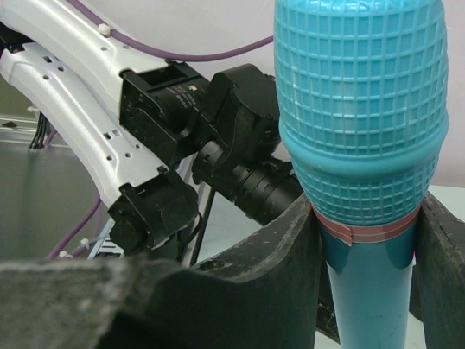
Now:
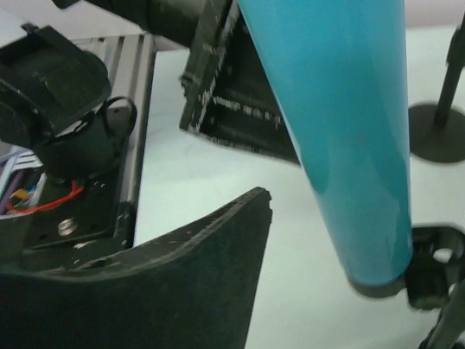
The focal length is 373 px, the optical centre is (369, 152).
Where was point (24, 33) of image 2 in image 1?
[157, 173]
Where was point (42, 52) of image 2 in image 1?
[165, 189]
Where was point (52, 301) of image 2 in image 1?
on the gripper
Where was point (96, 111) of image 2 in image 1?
[179, 230]
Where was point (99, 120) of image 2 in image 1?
[178, 234]
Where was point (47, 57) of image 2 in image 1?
[167, 193]
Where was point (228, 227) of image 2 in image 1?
on the gripper
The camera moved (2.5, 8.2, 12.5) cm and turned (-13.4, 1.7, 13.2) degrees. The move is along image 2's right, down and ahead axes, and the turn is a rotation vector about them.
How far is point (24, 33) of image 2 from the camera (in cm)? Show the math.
Same point in image 1: (157, 173)
Lens distortion: small
Without the rotation = (157, 173) rotated by (13.4, -1.7, -13.2) degrees = (143, 136)
Parallax in x = 143 - 24 = 119 px
Pixels from centre = 143 - 369 = -226 px
Depth = (focal length * move right - pixels from centre * move ahead) / parallax = (373 * 2.5 - (-226) * 12.5) / 119 = (932.5 - (-2825)) / 119 = 3757.5 / 119 = 31.6 cm
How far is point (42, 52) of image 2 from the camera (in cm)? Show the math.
Same point in image 1: (165, 189)
Lens distortion: small
Without the rotation = (165, 189) rotated by (13.4, -1.7, -13.2) degrees = (157, 149)
Parallax in x = 157 - 42 = 115 px
Pixels from centre = 157 - 369 = -212 px
Depth = (focal length * move right - pixels from centre * move ahead) / parallax = (373 * 2.5 - (-212) * 12.5) / 115 = (932.5 - (-2650)) / 115 = 3582.5 / 115 = 31.2 cm
